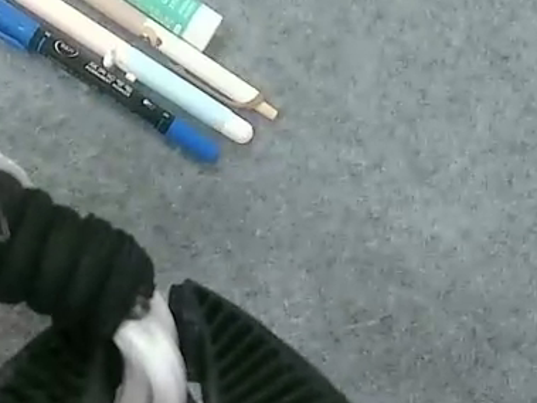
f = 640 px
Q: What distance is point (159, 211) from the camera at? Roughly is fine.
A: 300 millimetres
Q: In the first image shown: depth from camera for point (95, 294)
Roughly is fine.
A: 109 millimetres
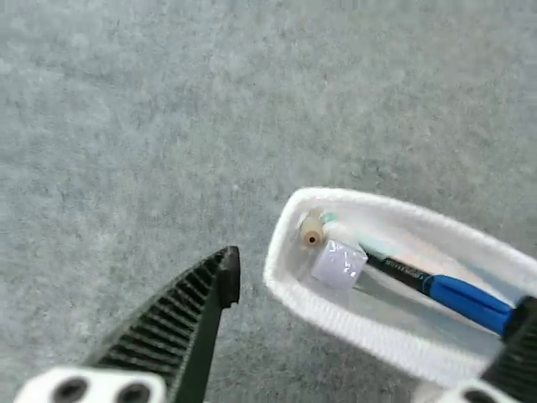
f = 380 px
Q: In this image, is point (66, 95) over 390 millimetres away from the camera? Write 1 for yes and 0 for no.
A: 0
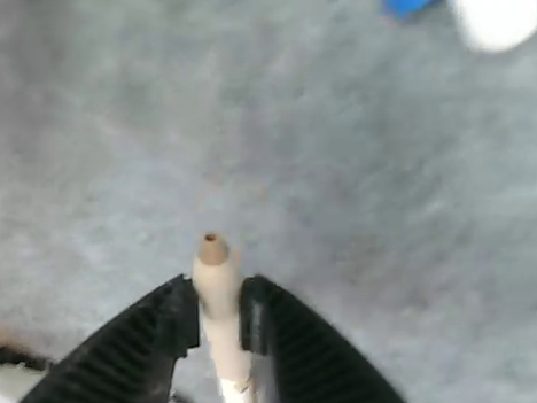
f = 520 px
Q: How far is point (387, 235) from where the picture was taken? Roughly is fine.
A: 136 millimetres
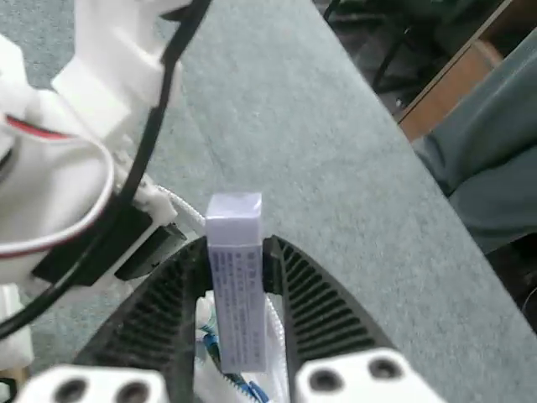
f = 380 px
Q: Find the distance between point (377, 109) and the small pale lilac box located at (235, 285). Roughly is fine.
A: 487 millimetres
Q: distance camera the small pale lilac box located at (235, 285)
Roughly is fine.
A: 135 millimetres
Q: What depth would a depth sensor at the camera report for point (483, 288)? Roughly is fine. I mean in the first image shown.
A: 340 millimetres
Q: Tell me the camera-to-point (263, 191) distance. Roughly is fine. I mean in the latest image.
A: 422 millimetres
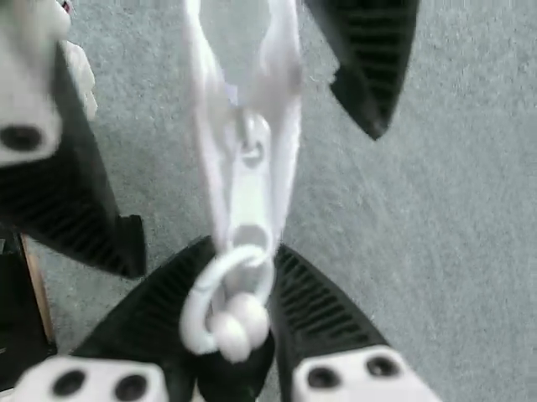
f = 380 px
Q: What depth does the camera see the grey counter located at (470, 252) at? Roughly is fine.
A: 368 millimetres
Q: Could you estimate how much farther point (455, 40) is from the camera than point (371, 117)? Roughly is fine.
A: 281 millimetres
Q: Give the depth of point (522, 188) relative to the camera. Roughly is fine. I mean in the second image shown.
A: 355 millimetres
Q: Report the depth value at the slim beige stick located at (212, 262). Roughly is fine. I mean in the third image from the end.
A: 118 millimetres
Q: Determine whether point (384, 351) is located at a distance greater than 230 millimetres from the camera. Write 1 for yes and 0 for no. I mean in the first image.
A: 1
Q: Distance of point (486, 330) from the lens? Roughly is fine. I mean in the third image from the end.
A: 145 millimetres
